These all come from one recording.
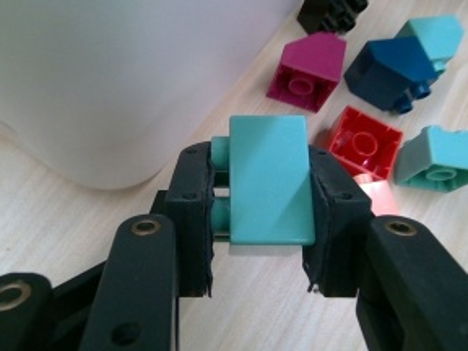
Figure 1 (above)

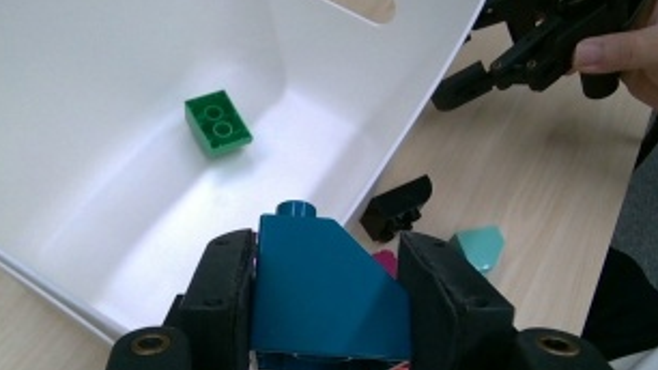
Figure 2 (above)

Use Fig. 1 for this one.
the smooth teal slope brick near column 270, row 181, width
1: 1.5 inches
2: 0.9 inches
2
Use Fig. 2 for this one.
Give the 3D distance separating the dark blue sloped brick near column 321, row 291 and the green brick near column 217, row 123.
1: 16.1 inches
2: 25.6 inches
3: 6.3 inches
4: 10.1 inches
4
